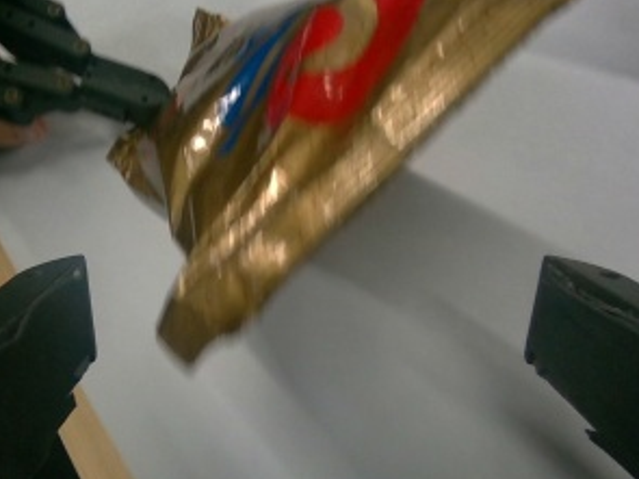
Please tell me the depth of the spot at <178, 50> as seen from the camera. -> 24.9 cm
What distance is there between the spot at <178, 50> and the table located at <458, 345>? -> 20.6 cm
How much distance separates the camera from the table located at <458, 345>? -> 14.1 cm
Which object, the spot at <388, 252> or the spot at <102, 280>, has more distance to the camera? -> the spot at <102, 280>
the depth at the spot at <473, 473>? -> 12.7 cm
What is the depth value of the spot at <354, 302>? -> 15.8 cm
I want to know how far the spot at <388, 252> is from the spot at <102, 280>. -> 13.1 cm
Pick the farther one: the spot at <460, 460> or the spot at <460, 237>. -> the spot at <460, 237>
